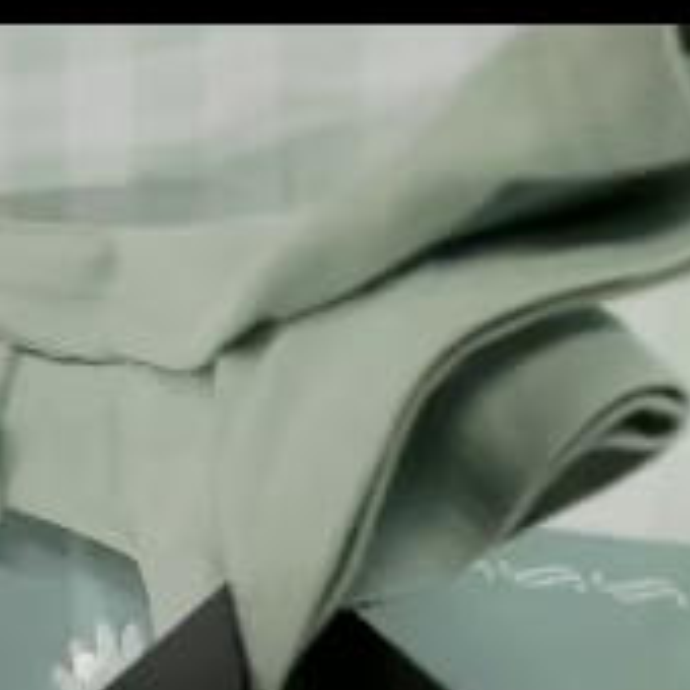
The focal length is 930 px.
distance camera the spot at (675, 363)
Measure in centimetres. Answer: 33.7
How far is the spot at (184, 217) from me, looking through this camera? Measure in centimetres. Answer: 42.0
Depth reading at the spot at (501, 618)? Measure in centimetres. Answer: 36.3
